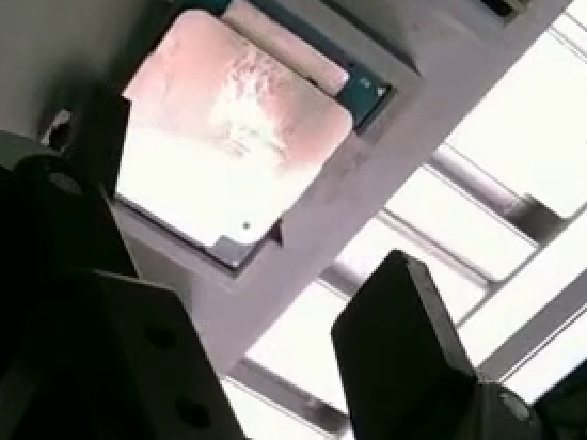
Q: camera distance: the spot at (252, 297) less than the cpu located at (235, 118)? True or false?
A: false
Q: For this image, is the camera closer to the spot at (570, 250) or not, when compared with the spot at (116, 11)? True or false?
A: false
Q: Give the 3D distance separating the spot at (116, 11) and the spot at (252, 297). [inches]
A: 3 inches
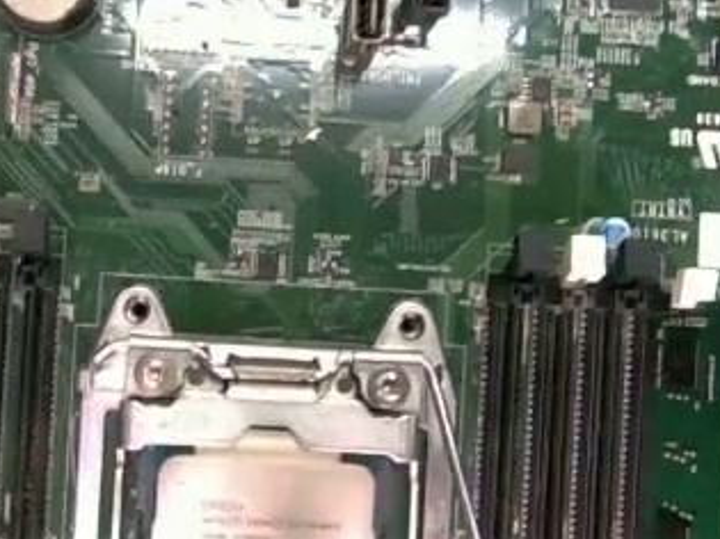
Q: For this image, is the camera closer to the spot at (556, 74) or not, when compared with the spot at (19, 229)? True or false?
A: false
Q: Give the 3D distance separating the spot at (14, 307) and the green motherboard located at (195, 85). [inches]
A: 2 inches
